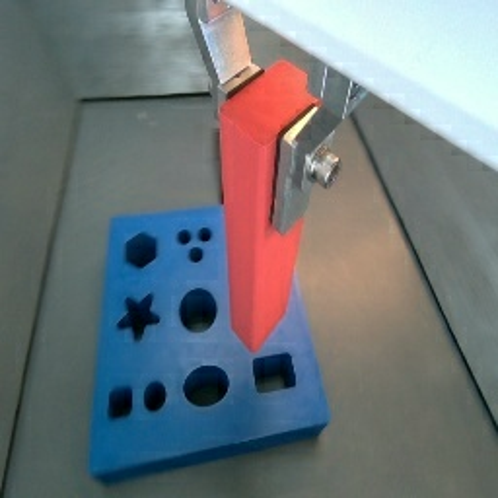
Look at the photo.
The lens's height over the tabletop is 0.358 m.
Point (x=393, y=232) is 0.000 m above the tabletop.
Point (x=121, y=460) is 0.049 m above the tabletop.
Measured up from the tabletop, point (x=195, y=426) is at 0.049 m.
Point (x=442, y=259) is 0.024 m above the tabletop.
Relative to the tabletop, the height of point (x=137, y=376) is 0.050 m.
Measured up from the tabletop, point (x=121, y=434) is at 0.049 m.
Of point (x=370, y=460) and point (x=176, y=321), point (x=370, y=460) is lower.
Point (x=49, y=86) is 0.052 m above the tabletop.
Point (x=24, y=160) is 0.056 m above the tabletop.
